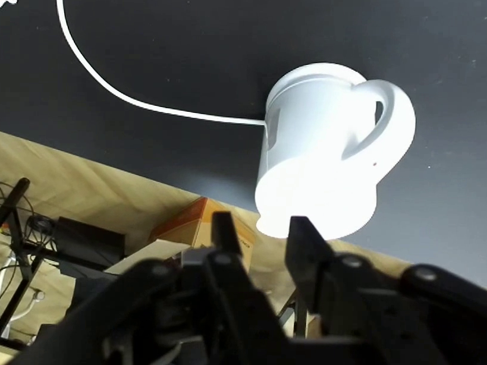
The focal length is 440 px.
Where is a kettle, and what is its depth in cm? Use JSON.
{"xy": [320, 150], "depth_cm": 42.8}
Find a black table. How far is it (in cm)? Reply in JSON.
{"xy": [169, 31], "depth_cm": 55.8}
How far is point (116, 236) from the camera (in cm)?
233.2
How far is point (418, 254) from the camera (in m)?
0.741
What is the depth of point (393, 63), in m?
0.517
